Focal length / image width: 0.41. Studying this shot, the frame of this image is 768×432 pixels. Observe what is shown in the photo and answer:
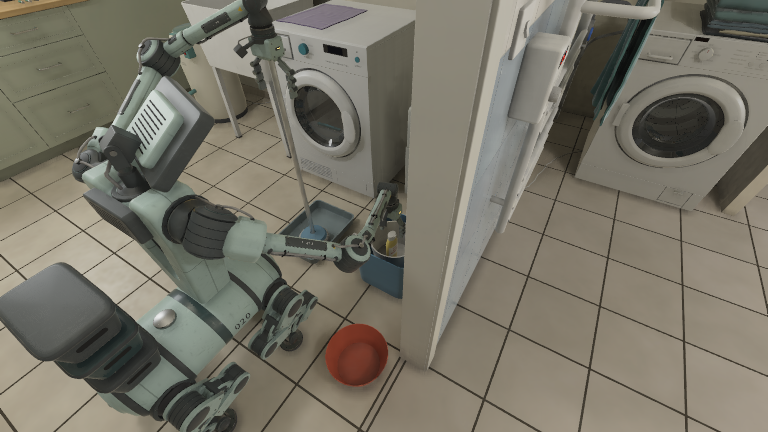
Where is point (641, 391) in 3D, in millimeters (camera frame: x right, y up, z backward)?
(926, -631, -1200)

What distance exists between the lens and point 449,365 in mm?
1275

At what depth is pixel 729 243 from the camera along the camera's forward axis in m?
1.677

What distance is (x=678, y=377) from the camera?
4.042 ft

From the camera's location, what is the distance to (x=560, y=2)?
2.960 feet

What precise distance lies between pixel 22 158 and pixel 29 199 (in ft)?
1.114

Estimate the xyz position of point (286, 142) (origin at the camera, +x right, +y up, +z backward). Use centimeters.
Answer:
(-63.4, 47.8, -217.1)

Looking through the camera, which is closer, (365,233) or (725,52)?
(365,233)

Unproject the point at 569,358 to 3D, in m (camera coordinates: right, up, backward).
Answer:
(0.716, -0.550, -1.287)

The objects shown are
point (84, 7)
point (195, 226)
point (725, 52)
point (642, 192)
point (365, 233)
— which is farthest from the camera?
point (84, 7)

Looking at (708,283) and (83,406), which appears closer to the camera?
(83,406)

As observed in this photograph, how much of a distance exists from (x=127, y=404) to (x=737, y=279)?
2374mm

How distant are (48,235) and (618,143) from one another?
122.13 inches

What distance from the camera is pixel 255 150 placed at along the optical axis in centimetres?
232.7

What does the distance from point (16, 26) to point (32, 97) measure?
0.389m

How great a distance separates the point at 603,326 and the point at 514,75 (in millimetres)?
1186

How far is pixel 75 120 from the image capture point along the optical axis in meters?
2.278

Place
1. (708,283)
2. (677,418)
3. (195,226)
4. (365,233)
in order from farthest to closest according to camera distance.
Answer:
(708,283) > (677,418) > (365,233) > (195,226)

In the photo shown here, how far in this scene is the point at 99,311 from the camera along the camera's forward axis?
679 mm

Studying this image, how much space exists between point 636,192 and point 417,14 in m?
2.010

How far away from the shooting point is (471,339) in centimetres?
134.6

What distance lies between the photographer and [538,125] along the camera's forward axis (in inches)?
34.71

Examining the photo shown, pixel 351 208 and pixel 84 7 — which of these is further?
pixel 84 7
